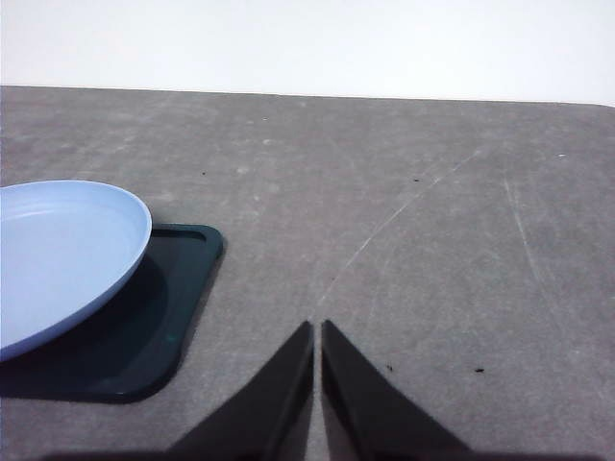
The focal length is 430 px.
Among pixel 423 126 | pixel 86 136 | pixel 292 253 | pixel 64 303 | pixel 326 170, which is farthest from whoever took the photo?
pixel 423 126

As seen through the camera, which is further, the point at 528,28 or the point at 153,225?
the point at 528,28

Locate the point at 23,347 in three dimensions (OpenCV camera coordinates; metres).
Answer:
(-0.152, 0.061, 0.227)

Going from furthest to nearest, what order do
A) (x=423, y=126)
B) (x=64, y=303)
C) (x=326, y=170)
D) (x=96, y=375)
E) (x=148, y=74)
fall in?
(x=148, y=74), (x=423, y=126), (x=326, y=170), (x=64, y=303), (x=96, y=375)

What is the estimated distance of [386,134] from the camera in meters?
0.579

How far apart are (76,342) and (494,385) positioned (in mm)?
249

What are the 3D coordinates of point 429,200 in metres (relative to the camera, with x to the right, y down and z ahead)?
(0.113, -0.029, 0.433)

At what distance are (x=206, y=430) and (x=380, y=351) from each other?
0.212 meters

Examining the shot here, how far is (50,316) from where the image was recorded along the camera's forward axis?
278mm

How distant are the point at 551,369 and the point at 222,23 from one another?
62.9 centimetres

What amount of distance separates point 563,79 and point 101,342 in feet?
2.408

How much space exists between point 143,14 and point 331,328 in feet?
2.284

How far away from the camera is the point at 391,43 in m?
0.668

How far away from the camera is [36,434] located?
0.717 ft

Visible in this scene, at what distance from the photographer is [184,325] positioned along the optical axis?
10.81 inches

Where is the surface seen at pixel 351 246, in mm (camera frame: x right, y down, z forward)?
(30, 14, 362)

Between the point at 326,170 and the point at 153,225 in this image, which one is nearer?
the point at 153,225

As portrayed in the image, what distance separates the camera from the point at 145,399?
0.781ft

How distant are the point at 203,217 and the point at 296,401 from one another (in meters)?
0.331

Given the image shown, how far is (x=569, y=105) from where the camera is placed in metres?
0.711

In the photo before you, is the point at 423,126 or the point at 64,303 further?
the point at 423,126

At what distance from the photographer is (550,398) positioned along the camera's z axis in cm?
24.6

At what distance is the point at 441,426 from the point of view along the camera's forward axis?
0.073 m
